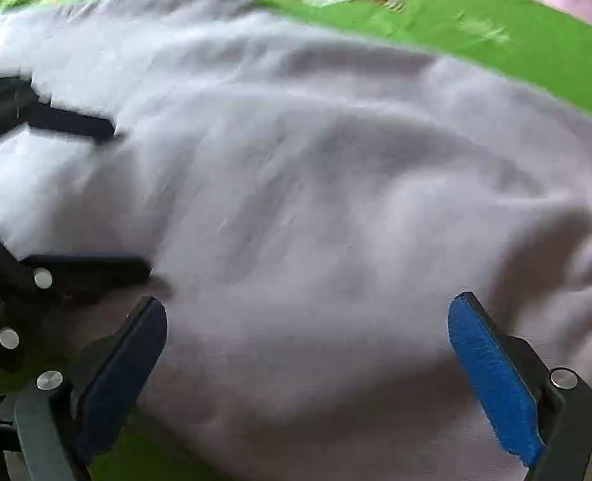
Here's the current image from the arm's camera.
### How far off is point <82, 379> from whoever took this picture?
7.4 cm.

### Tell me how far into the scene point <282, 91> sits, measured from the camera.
21.9 cm.

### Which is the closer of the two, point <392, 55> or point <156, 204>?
Point <156, 204>.

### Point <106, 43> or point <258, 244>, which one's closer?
Point <258, 244>.

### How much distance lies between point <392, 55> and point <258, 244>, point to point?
14.9 cm.

